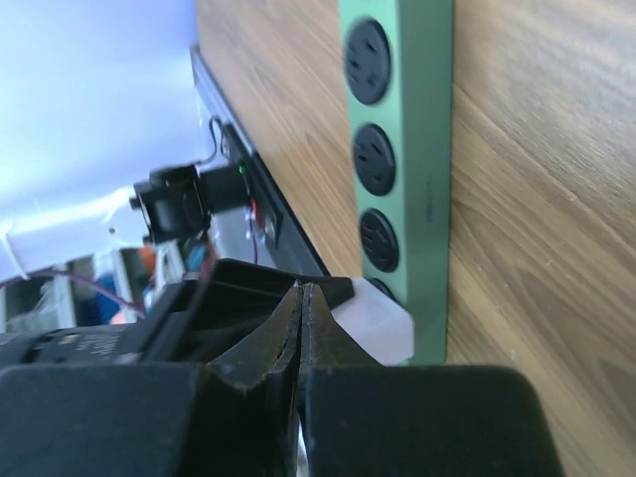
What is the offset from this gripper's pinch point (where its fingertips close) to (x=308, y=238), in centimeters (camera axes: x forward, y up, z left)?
(27.2, 2.2, 0.7)

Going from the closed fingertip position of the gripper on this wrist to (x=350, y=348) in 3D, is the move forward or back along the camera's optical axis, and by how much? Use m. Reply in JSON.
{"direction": "back", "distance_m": 0.064}

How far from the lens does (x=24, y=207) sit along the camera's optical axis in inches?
28.43

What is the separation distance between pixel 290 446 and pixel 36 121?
75.7cm

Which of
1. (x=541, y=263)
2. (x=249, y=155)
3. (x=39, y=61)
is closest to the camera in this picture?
(x=541, y=263)

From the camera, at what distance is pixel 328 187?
324mm

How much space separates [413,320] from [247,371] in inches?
6.28

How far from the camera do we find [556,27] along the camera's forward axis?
4.92 inches

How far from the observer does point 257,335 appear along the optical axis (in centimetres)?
9.4

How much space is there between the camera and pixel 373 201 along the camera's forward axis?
0.207 metres

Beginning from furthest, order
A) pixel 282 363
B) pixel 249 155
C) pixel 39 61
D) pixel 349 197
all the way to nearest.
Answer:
pixel 39 61 > pixel 249 155 > pixel 349 197 > pixel 282 363

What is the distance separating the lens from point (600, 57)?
116 mm

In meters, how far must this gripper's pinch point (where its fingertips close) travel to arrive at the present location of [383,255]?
0.075

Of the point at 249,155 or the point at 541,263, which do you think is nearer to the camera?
the point at 541,263

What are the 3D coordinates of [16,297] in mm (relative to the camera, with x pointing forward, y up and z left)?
(1797, -260, 1406)

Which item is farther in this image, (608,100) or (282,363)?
(608,100)

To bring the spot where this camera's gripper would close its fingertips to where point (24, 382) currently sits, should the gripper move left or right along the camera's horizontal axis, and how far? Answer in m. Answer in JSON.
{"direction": "left", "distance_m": 0.020}

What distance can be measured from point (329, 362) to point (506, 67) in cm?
13.1

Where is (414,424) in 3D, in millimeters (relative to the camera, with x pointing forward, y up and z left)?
(31, -14, -7)

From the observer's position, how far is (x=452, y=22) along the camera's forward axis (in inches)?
6.33

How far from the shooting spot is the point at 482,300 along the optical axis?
7.65 inches

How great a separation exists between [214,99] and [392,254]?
1.657ft

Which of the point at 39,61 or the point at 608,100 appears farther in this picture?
the point at 39,61

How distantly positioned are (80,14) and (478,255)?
638mm

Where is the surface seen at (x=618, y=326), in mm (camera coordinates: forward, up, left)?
(135, -30, -104)

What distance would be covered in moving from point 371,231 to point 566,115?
107 millimetres

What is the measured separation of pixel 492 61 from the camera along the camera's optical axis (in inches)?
5.90
